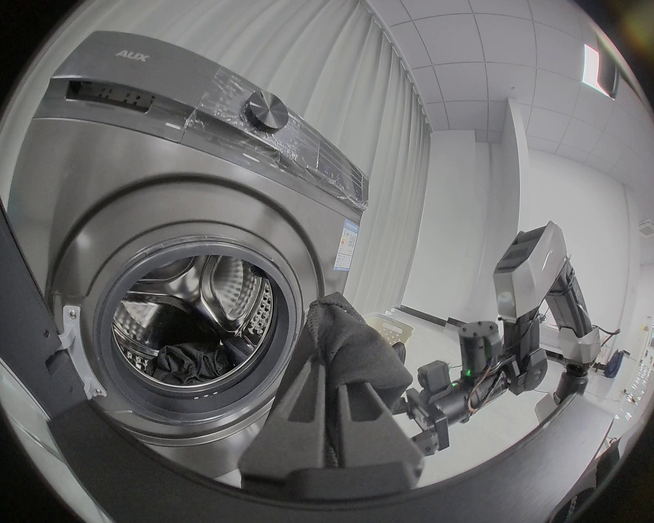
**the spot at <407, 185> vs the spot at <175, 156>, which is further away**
The spot at <407, 185>

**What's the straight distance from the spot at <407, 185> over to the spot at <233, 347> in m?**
1.994 m

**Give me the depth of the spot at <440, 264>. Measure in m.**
2.168 m

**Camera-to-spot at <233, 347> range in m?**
0.464 m

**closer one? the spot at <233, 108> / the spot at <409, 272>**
The spot at <233, 108>

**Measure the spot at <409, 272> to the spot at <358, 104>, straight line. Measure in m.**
2.132 m

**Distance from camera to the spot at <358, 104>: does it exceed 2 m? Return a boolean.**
False

